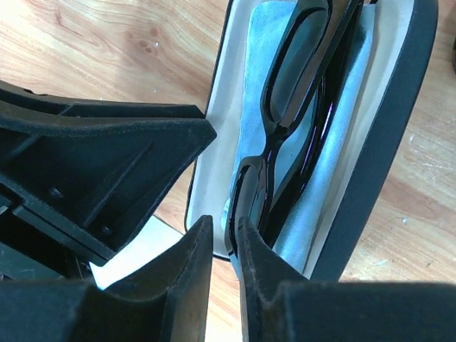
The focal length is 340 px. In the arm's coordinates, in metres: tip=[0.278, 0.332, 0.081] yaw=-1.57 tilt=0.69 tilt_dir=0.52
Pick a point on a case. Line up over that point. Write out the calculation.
Case: at (406, 2)
Spot straight below the gripper: (247, 204)
Offset right in the picture ≈ 0.063 m
Offset up in the picture ≈ 0.086 m
Picture right, in the arm's axes = (cos(yaw), sin(yaw)) = (cos(-1.57), sin(-1.57)) = (0.001, -1.000)
Picture up, in the arm's axes = (-sin(yaw), cos(yaw)) = (1.000, 0.001)
Move = offset right × picture right + offset up × picture up = 0.063 × (0.001, -1.000) + 0.086 × (1.000, 0.001) = (0.086, -0.063) m
New position = tip + move = (0.278, 0.332) + (0.086, -0.063) = (0.364, 0.269) m
Distance to move = √(0.086² + (-0.063)²) = 0.107 m
Lined up already (within 0.02 m)? 0.107 ≥ 0.02, so no
